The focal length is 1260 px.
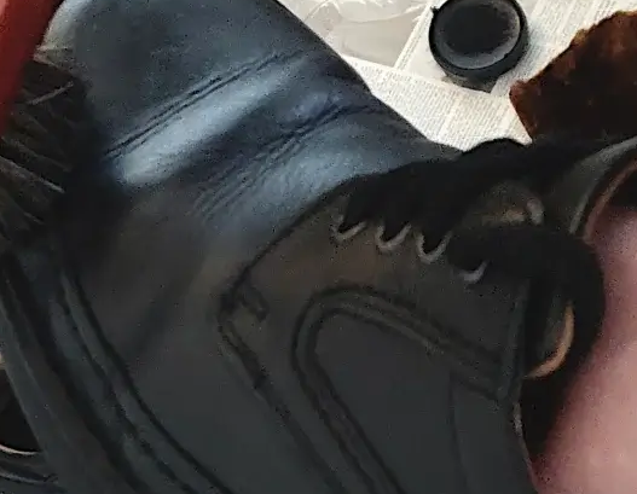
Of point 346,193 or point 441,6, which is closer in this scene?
point 346,193

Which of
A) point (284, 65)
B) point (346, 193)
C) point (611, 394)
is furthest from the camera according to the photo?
point (284, 65)

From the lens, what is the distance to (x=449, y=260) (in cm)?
46

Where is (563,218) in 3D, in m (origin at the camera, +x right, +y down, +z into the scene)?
(0.09, -0.01, 0.43)

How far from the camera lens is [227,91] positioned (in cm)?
60

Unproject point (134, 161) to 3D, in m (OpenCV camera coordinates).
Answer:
(-0.08, -0.04, 0.58)

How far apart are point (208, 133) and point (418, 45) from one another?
207mm

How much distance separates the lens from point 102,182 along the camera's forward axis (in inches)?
22.8

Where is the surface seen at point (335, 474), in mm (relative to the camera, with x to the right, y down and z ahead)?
(6, 88, 485)

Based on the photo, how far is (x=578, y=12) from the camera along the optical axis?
2.40 ft

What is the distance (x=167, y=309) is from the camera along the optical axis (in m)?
0.55

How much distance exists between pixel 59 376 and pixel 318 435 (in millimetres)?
141

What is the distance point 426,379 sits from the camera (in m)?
0.45

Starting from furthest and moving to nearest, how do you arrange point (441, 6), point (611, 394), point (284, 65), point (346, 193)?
point (441, 6) → point (284, 65) → point (346, 193) → point (611, 394)

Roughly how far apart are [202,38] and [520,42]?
0.64 feet

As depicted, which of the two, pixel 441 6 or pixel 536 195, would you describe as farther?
pixel 441 6

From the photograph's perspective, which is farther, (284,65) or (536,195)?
(284,65)

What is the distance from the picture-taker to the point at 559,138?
486mm

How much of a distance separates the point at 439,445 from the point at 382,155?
0.56 ft

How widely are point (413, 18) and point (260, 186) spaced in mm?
240

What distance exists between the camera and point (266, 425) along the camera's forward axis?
51 centimetres

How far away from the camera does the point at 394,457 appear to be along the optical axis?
46 cm

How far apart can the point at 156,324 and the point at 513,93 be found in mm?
260
